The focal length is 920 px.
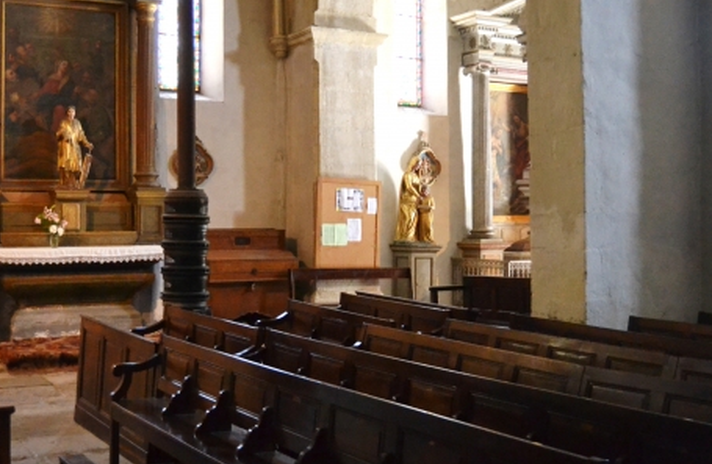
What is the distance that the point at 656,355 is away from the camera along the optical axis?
4547mm

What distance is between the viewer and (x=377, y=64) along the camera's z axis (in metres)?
14.3

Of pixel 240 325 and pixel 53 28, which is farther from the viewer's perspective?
pixel 53 28

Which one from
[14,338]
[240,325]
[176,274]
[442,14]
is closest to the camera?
[240,325]

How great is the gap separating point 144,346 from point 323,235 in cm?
676

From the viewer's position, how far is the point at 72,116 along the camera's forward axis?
1115 cm

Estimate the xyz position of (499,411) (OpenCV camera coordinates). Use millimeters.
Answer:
(553, 695, 3634)

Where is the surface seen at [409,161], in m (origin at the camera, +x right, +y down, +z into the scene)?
(0.83, -1.11, 14.54)

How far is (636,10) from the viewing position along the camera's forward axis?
22.6 feet

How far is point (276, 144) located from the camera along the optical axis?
1306 cm

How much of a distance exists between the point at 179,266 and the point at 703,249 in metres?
3.94

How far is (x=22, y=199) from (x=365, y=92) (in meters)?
4.66

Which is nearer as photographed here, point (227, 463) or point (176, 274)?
point (227, 463)

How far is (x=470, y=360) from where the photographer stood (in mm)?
4806

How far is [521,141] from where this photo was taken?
15704mm

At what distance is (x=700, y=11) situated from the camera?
721cm

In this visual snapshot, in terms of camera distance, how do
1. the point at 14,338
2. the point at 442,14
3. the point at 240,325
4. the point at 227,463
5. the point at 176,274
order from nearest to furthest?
1. the point at 227,463
2. the point at 240,325
3. the point at 176,274
4. the point at 14,338
5. the point at 442,14

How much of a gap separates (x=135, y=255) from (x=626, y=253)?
20.5 ft

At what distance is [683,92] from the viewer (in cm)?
712

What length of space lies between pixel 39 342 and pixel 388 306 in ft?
15.5

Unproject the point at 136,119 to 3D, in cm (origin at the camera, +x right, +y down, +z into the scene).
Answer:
(-282, -145, 1167)

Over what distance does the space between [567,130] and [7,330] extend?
700 cm

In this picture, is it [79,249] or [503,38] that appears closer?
[79,249]
